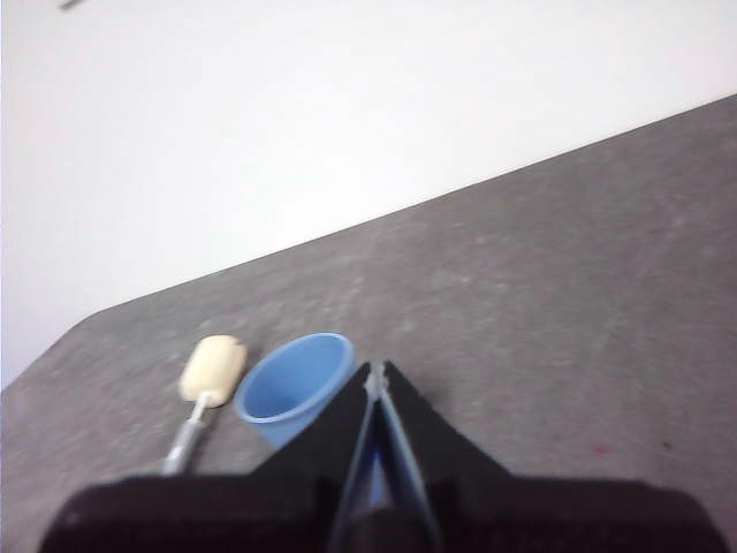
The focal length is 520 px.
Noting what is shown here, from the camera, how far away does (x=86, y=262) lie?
38.86 inches

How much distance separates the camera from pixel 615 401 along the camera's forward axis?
34.6 centimetres

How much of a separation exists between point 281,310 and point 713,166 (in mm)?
521

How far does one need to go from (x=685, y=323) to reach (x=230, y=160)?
2.227ft

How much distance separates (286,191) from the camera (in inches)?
33.10

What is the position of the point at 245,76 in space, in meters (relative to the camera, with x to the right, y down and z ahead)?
(-0.191, -0.287, 0.755)

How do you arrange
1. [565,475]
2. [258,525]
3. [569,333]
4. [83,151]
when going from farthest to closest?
[83,151]
[569,333]
[565,475]
[258,525]

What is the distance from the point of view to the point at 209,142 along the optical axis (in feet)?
2.688

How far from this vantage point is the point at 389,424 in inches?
3.87

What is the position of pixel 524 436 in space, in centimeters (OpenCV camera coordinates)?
(10.0, 11.0, 35.5)

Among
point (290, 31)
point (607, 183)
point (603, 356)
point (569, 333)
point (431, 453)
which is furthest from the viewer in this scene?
point (290, 31)

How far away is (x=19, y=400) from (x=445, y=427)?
94.0 centimetres

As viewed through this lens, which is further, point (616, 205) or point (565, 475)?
point (616, 205)

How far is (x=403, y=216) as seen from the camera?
0.789 metres

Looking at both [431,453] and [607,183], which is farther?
[607,183]

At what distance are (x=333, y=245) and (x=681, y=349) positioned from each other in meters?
0.540

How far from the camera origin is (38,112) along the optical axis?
0.845m

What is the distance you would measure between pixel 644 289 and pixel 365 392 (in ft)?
1.259

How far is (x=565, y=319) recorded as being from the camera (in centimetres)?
43.4

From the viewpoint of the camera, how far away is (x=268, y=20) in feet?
2.333

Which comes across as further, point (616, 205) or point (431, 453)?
point (616, 205)

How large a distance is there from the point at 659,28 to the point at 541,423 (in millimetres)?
536

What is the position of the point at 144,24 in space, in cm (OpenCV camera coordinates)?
(-33.3, -35.7, 74.5)
